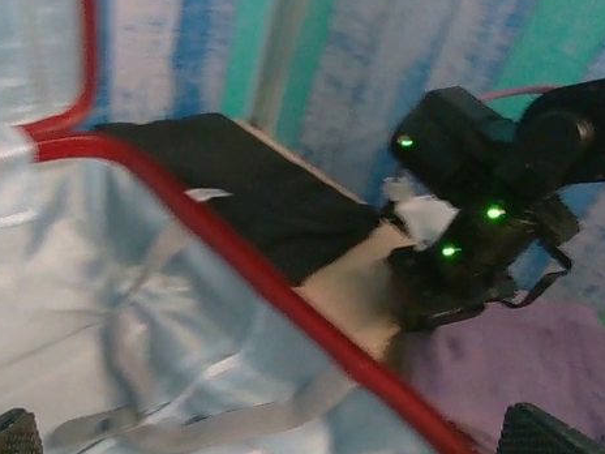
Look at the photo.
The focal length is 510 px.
the depth at the surface at (73, 38)? Roughly is fine.
Approximately 42 cm
If I drew a straight line from the surface at (73, 38) to the surface at (603, 281), how long would it be? Roughly is fine.
Approximately 61 cm
What is the Euclidean distance between the surface at (172, 95) and the surface at (386, 159)? Roughly is fine.
Approximately 31 cm
Distance of the surface at (134, 225) from the lens? Roughly is fine.
Approximately 43 cm
The surface at (78, 107) — depth? Roughly is fine.
Approximately 44 cm
Order the surface at (603, 281) and the surface at (359, 101) by distance to the camera: which is closest?
The surface at (603, 281)
Taking 38 cm as the threshold, is the surface at (386, 159) beyond it from the camera? Write 1 for yes and 0 for no.
1
what is distance between the surface at (134, 225) and the surface at (78, 107)
Roughly is fine.
Approximately 12 cm
